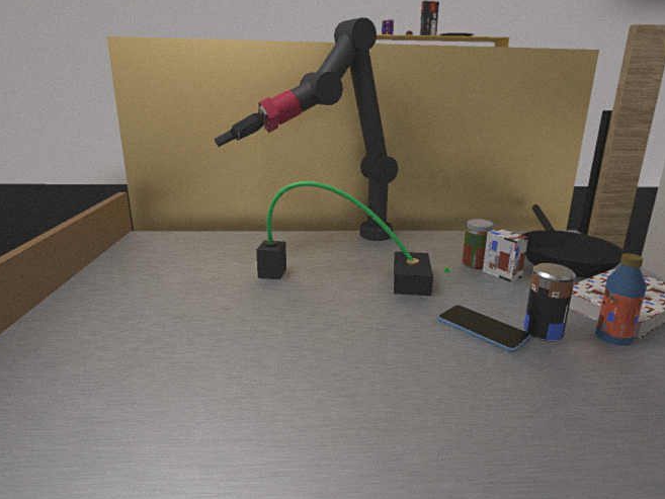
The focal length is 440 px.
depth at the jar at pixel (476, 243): 102 centimetres
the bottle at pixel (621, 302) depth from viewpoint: 72 centimetres
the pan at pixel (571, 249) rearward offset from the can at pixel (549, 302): 44 centimetres
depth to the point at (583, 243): 115 centimetres
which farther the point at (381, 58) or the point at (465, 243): the point at (381, 58)
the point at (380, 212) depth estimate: 121 centimetres
